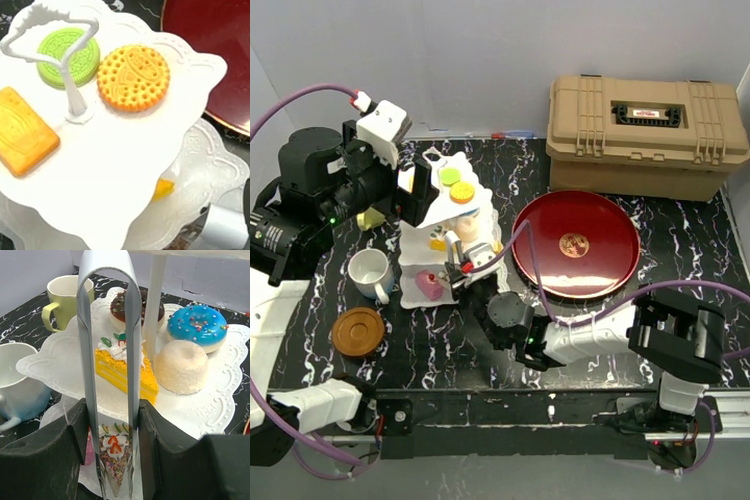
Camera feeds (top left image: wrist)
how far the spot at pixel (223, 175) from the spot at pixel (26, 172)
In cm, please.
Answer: 18.7
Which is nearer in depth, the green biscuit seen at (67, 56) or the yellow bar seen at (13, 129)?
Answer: green biscuit
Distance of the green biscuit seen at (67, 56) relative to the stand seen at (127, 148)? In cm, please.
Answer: 7.3
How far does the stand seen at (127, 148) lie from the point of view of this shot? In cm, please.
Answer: 28.9
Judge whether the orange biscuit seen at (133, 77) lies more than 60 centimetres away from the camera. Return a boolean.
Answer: False
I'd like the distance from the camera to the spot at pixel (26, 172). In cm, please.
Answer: 28.8
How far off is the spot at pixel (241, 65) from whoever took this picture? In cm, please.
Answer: 58.5
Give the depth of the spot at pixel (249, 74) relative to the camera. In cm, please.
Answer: 58.1
